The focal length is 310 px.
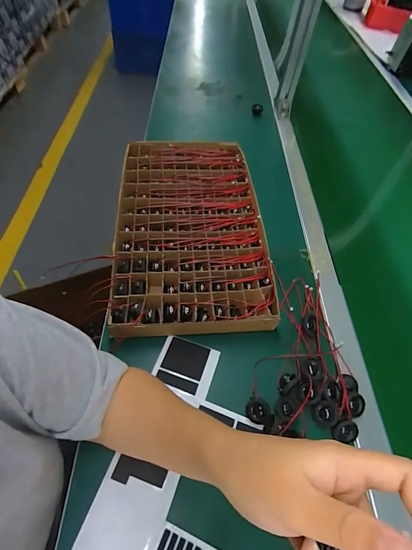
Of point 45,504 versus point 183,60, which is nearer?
point 45,504

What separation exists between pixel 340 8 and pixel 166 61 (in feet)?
4.33

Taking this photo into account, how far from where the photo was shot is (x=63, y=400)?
28.6 centimetres

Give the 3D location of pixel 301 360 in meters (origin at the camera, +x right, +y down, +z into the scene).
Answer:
(0.138, 0.122, 0.448)

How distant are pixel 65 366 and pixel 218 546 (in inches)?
9.95

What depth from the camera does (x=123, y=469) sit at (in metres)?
0.36

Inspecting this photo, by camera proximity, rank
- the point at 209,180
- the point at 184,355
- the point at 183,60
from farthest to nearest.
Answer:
the point at 183,60 → the point at 209,180 → the point at 184,355

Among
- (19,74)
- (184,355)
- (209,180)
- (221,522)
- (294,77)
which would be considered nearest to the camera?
(221,522)

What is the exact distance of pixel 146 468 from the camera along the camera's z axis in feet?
1.20

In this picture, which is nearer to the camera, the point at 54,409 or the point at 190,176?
the point at 54,409

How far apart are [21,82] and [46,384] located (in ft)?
8.72

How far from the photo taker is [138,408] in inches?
11.63

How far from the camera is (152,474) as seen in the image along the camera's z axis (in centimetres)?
36.4

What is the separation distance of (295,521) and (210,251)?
398 millimetres

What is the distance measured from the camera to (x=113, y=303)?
451 mm

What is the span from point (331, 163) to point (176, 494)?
1289 mm

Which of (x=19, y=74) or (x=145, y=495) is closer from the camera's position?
(x=145, y=495)

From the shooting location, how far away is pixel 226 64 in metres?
1.04

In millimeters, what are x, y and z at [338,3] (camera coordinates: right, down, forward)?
(737, -1510, 1734)

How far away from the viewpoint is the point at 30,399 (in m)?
0.26

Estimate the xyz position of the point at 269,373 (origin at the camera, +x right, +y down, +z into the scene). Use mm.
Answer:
(89, 139, 442)

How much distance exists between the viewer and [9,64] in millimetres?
1946

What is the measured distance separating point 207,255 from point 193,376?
0.19m
